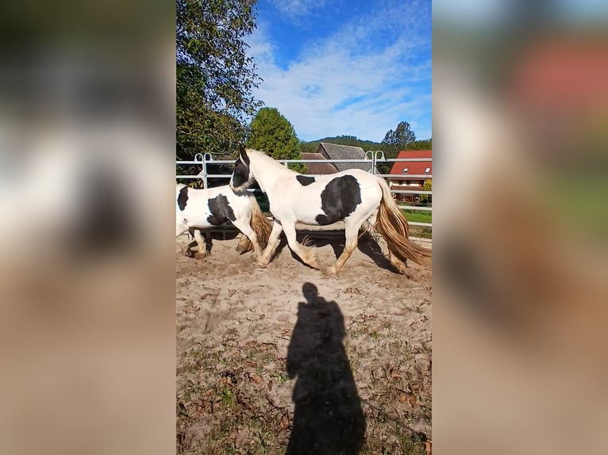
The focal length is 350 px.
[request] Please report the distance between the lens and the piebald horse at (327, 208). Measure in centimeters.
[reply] 402.0
